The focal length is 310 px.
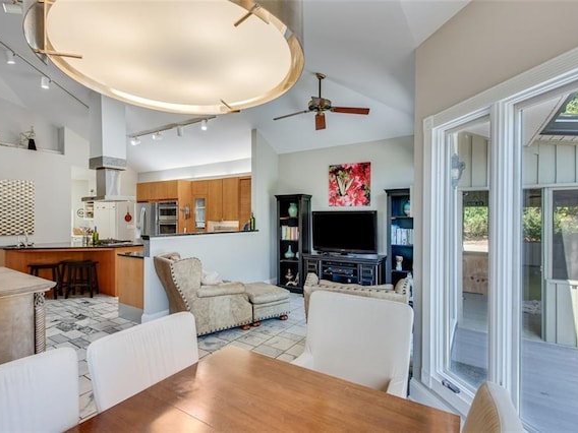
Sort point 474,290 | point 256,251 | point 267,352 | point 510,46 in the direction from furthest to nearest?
point 256,251 → point 267,352 → point 474,290 → point 510,46

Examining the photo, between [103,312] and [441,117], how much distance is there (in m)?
4.94

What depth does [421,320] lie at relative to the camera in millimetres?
2382

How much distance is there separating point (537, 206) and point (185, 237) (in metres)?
3.95

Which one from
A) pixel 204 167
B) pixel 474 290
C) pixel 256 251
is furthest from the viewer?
pixel 204 167

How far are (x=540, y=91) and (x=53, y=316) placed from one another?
5.66 m

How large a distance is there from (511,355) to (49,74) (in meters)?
6.89

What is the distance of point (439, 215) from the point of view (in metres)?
2.30

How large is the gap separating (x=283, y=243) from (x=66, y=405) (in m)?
5.26

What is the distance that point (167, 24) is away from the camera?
35.3 inches

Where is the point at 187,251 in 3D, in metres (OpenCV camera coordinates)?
(-1.48, 0.51, 4.47)

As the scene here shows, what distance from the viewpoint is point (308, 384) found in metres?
1.27

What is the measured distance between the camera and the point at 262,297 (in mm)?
3948

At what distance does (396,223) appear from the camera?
5.15 metres

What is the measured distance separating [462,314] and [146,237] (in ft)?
11.7

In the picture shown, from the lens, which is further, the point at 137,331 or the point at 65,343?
the point at 65,343

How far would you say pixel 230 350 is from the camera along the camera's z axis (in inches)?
62.7

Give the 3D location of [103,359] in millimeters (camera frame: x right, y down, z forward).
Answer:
(-739, 568, 1207)

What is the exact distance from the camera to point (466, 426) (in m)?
0.96

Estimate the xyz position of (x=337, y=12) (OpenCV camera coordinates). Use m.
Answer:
(0.36, -1.55, 2.36)

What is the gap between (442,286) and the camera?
2.30 m

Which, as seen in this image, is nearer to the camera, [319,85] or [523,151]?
[523,151]

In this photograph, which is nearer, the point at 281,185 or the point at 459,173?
the point at 459,173
